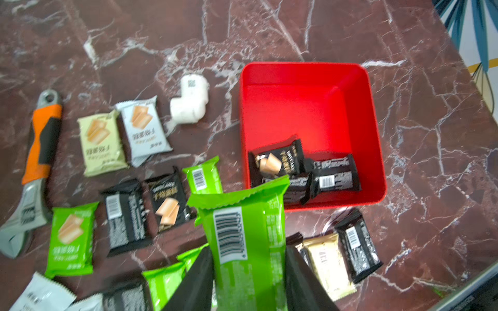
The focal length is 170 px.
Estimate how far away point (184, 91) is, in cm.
24.2
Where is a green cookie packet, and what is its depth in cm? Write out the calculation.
Location: (203, 176)
Edge pixels: (187, 178), (218, 174)
Span in the image = √((218 - 187)² + (178 - 174)²) = 31 px
Real span ≈ 4.4 cm
Depth = focal length × real span / span in the image = 170 × 4.4 / 31 = 24.1 cm
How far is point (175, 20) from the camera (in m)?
0.291
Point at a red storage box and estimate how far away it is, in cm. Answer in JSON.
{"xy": [310, 101], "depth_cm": 29.4}
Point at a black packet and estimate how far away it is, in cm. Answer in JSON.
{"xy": [126, 215], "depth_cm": 22.9}
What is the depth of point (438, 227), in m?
0.293
